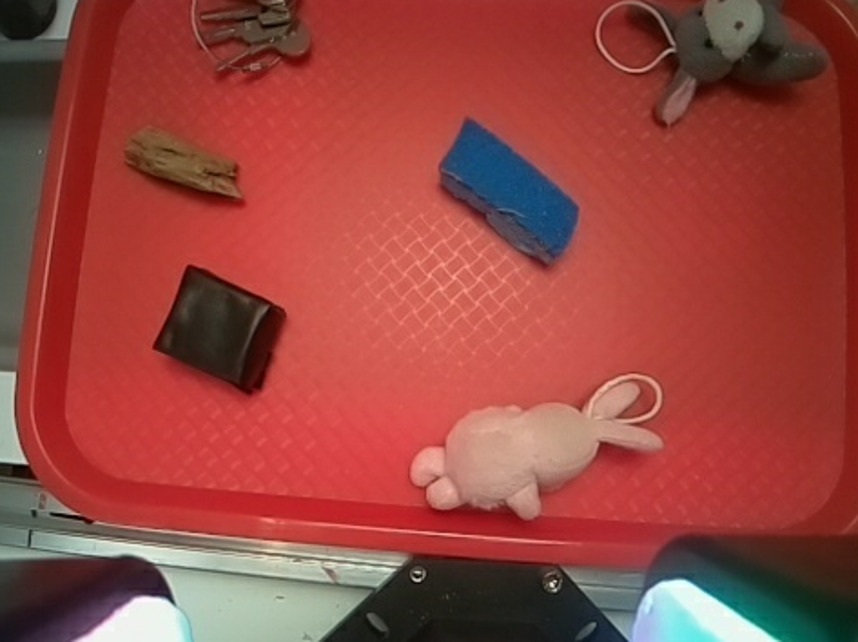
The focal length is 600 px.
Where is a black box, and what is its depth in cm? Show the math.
Position in the image: (220, 327)
Edges: (172, 307), (272, 354)
Apparent size = √((272 − 172)² + (354 − 307)²) = 110 px
Actual size ≈ 4.9 cm
Distance from the camera = focal length × actual size ÷ apparent size = 600 × 4.9 ÷ 110 = 26.7 cm
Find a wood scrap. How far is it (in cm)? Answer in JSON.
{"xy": [182, 165], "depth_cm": 28.1}
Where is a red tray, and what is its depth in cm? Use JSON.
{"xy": [853, 298], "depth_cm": 27.7}
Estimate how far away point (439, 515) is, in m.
0.27
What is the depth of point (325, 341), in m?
0.29
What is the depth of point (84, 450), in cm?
29.0
